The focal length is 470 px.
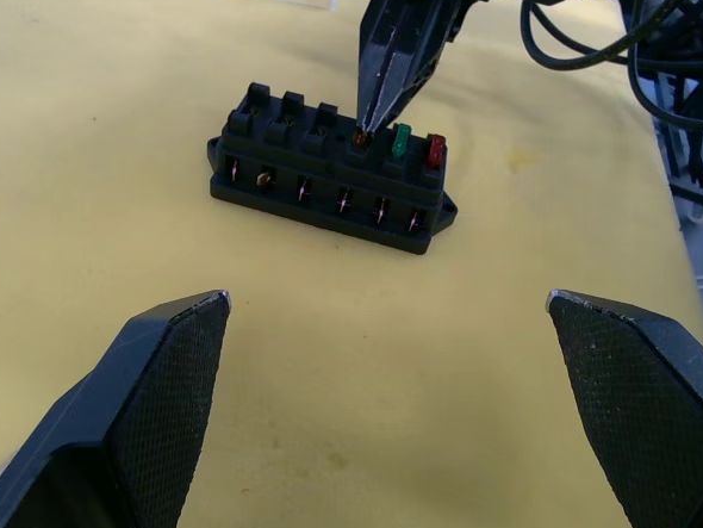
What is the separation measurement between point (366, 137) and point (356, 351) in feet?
0.271

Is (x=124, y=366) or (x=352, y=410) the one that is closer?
(x=124, y=366)

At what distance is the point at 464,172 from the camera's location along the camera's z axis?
0.241m

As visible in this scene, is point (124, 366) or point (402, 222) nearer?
point (124, 366)

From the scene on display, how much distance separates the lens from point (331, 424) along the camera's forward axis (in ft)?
0.474

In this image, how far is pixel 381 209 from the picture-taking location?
7.46 inches

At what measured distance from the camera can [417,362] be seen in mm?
162

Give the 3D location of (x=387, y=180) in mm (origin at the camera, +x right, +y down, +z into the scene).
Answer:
(14, -32, 184)

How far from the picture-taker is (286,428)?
0.142 meters

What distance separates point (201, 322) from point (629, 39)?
25.3 cm

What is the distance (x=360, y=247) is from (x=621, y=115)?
0.230 m

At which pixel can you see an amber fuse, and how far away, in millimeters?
[359,137], 185 millimeters

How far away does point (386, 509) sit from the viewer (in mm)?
130

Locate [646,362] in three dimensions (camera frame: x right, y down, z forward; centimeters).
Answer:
(4.4, 1.5, 7.1)

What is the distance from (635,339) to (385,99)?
0.132 m

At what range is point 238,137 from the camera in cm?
18.5

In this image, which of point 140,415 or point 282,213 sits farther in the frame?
point 282,213

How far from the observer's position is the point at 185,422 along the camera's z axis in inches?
3.01
